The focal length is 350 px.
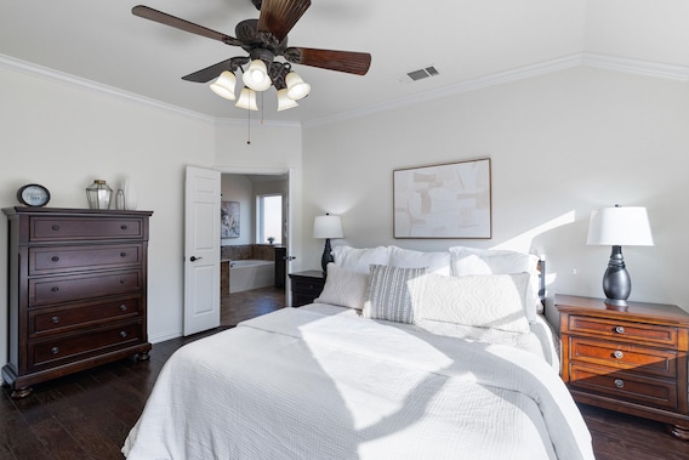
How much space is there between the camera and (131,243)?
3.33 m

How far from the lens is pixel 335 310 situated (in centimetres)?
275

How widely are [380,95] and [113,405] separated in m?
3.56

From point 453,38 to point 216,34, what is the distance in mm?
1680

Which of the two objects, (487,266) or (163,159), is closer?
(487,266)

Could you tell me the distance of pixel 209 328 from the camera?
4420 millimetres

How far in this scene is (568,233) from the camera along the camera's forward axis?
282 cm

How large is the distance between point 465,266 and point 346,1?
2042mm

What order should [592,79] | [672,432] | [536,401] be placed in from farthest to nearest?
[592,79]
[672,432]
[536,401]

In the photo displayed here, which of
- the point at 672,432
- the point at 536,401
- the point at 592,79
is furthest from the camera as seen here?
the point at 592,79

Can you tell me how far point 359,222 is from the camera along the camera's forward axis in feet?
13.4

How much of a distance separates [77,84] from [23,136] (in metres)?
0.68

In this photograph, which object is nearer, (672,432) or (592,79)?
(672,432)

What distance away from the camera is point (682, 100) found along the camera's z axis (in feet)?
8.04

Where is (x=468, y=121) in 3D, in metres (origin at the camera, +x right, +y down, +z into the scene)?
(1.20, -1.05, 3.32)

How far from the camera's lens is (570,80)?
2826 millimetres

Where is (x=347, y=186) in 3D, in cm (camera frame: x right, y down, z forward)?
(4, -53, 418)

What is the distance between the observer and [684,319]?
2086 mm

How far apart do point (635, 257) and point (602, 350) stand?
800mm

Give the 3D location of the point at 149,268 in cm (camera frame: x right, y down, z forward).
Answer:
(-214, 42, 384)

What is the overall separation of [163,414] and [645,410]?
2.84 metres

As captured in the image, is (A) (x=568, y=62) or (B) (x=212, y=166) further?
(B) (x=212, y=166)

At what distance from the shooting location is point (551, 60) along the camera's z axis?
2820 mm
